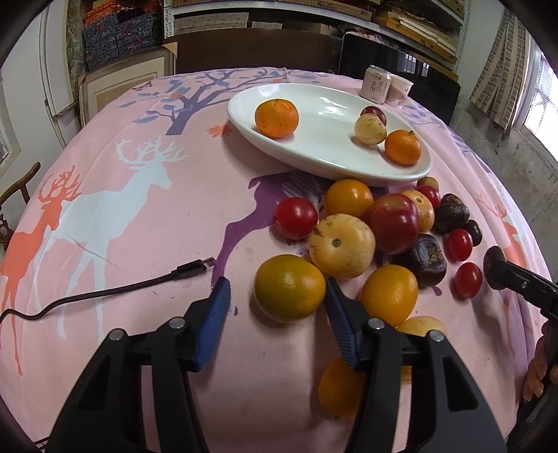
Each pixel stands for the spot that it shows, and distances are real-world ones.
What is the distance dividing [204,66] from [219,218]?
1124 mm

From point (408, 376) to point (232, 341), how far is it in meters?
0.10

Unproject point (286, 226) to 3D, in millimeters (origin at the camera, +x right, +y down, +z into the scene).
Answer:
(7, -2, 141)

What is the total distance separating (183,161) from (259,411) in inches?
8.62

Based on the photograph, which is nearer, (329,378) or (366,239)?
(329,378)

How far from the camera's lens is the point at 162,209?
0.16 meters

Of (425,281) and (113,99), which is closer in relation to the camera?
(425,281)

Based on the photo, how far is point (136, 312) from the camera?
0.347 ft

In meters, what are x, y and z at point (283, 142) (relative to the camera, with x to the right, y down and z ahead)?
(0.008, -0.093, 0.215)

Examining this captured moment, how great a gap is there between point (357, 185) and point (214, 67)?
3.737 ft

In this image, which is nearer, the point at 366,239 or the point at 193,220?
the point at 366,239

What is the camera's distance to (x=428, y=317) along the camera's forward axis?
9.0cm

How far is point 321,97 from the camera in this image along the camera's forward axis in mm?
304

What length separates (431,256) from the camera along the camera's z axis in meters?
0.13

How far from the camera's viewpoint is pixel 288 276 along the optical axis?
0.10 metres

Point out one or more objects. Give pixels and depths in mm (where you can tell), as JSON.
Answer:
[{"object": "white oval plate", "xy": [314, 167], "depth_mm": 157}, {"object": "yellow-green orange", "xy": [289, 293], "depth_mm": 98}, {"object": "paper cup", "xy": [399, 89], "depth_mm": 378}, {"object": "dark fruit", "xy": [494, 268]}, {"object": "drink can", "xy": [377, 85], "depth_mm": 374}, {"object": "black cable", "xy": [140, 286]}]

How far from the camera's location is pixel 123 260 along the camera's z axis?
0.12 meters

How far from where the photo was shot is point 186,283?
0.12 m
